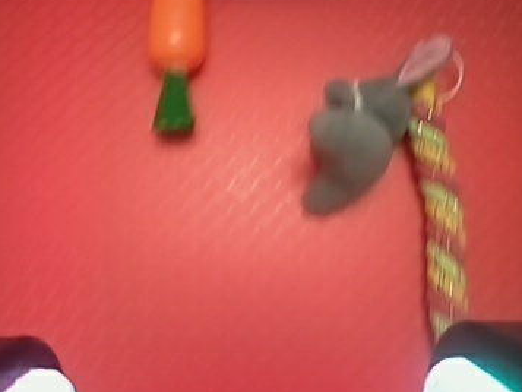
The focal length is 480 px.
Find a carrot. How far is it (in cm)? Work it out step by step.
Pixel: (176, 19)
Edges: (151, 16), (203, 16)
Apparent size = 203 - 151 = 52 px
True size: about 2.8 cm
Depth = focal length * true size / apparent size = 480 * 2.8 / 52 = 25.8 cm
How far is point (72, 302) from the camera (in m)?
0.242
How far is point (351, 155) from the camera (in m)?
0.221
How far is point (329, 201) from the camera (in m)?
0.241
